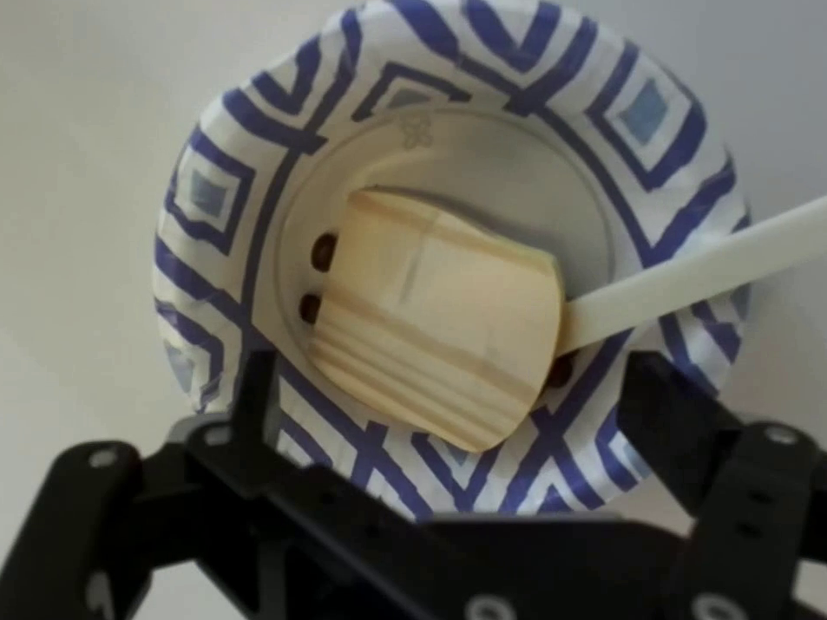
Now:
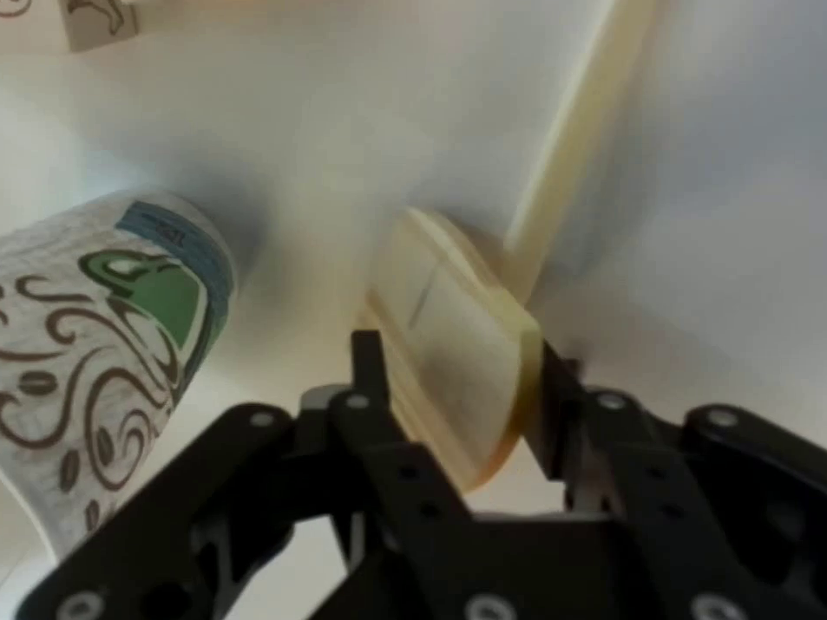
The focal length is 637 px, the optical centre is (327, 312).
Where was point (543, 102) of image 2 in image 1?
out of view
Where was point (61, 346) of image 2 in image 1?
out of view
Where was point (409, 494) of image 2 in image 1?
on the gripper
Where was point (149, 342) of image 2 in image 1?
out of view
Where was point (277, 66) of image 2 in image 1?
out of view
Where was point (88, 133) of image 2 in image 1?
out of view
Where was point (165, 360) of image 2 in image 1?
out of view
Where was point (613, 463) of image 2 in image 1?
on the gripper
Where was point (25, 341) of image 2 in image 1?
out of view
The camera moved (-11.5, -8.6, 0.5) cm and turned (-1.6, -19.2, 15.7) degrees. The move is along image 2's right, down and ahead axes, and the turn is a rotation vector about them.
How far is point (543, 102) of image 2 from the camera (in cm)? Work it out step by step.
In image 1: out of view, so can't triangulate
Depth by eye ≈ 16.0 cm
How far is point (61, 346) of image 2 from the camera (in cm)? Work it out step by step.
In image 1: out of view, so can't triangulate
Depth by eye ≈ 13.4 cm
